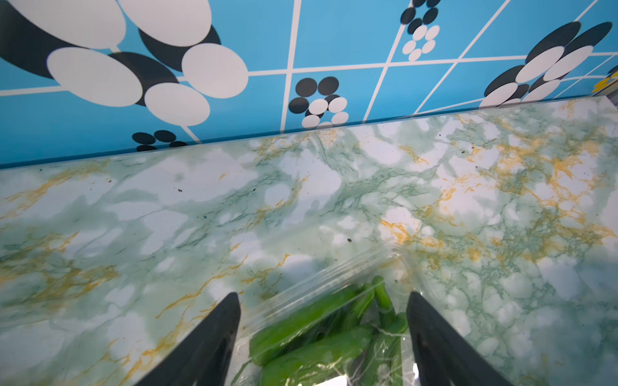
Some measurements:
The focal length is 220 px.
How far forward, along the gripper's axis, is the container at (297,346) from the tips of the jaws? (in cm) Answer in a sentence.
The along-axis distance from the fingertips to the container works out to 3.3 cm.

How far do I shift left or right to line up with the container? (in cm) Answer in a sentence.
The lateral move that lines the hand up with the container is 1.7 cm to the left.

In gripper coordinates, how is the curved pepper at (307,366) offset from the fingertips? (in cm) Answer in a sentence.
Along the gripper's own axes, the curved pepper at (307,366) is offset from the fingertips by 0.8 cm to the left, 8.4 cm down and 1.6 cm forward.

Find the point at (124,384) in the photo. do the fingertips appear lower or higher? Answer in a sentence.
The fingertips are higher in the photo.

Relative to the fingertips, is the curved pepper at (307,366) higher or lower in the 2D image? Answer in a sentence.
The curved pepper at (307,366) is lower in the 2D image.

